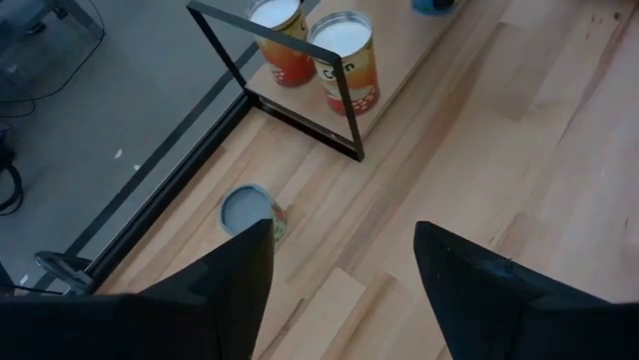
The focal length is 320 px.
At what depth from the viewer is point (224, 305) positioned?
6.3 cm

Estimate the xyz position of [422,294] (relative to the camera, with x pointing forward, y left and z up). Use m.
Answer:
(0.344, -0.108, -0.119)

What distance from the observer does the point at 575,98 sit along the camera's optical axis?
395 mm

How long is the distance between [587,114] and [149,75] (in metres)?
2.197

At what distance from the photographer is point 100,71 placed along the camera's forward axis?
2.121 m

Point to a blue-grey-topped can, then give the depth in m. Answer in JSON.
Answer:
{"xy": [248, 208], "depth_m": 0.375}

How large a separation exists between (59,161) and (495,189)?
2.269 metres

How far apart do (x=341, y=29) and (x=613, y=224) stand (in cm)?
34.5

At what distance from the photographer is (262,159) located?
0.465m

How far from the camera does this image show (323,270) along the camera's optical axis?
378mm

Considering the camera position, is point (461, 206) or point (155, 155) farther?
point (155, 155)

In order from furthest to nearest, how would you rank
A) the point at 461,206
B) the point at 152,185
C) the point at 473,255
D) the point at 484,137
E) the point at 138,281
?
the point at 152,185
the point at 138,281
the point at 484,137
the point at 461,206
the point at 473,255

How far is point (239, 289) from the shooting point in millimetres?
71

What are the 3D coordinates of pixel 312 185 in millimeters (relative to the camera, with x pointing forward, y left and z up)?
(428, 13, -3)

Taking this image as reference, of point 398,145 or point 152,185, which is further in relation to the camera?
point 152,185

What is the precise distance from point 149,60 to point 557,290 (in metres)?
2.429

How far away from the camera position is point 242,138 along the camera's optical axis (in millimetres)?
489

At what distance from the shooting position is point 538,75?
0.420 m
